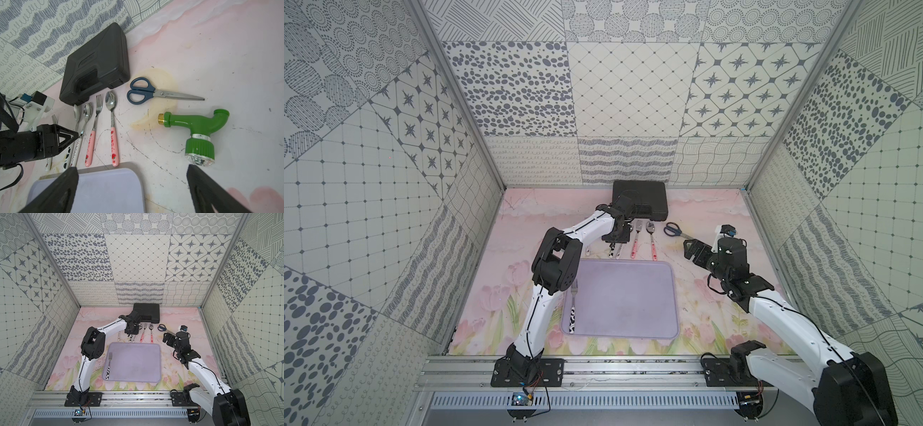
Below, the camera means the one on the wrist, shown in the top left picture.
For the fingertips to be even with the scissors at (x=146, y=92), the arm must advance 19.9 centimetres.
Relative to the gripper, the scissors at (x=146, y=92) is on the right.
